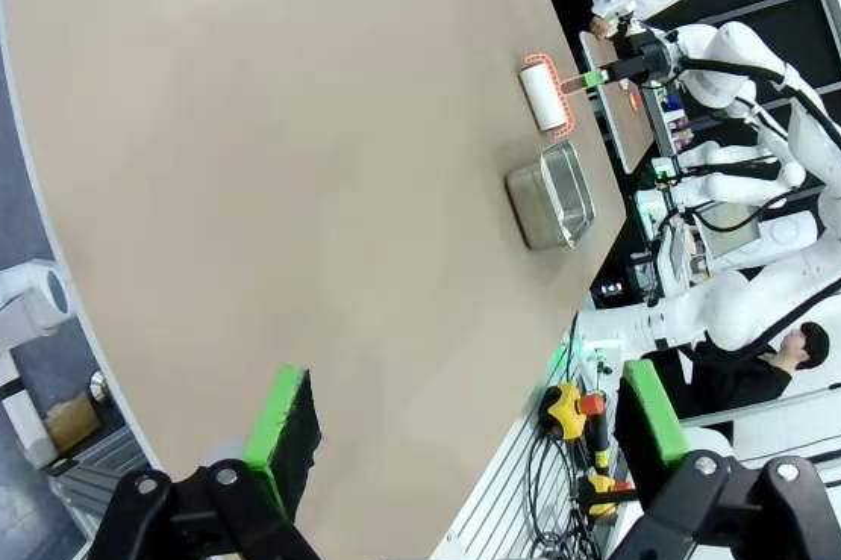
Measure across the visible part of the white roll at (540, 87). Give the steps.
Actual size ≈ 10.7 cm
Edges: (532, 65), (556, 127)
Size in pixels = √((556 − 532)² + (127 − 65)²) = 66 px
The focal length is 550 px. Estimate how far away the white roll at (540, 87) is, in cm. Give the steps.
Distance = focal length × actual size / size in pixels = 550 × 10.7 / 66 = 89.2 cm
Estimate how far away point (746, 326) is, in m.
0.999
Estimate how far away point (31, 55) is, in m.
0.213
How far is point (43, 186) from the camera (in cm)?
21.2
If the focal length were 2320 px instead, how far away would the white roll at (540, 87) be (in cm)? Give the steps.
Distance = focal length × actual size / size in pixels = 2320 × 10.7 / 66 = 376.1 cm
